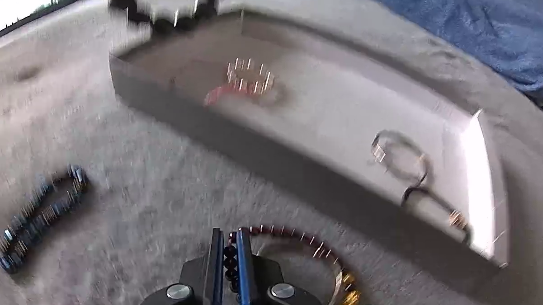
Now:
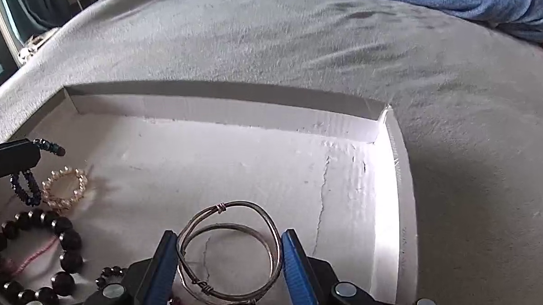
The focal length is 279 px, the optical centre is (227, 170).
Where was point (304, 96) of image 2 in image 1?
[435, 85]
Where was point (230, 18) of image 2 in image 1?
[352, 16]
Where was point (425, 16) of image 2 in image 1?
[491, 75]
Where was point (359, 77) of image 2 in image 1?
hidden
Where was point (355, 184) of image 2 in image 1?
[455, 147]
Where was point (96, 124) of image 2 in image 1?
[265, 46]
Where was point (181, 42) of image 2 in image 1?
[317, 18]
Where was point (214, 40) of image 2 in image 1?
[345, 28]
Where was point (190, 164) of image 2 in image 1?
[358, 97]
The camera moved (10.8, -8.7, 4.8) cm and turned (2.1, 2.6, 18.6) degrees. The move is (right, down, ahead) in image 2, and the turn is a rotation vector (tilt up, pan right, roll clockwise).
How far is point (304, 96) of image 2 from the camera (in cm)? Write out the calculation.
Match in image 1: (435, 85)
Lens distortion: too large to triangulate
Depth ≈ 17.1 cm
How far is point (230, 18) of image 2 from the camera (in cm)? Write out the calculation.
Match in image 1: (352, 16)
Lens distortion: too large to triangulate
Depth ≈ 39.7 cm
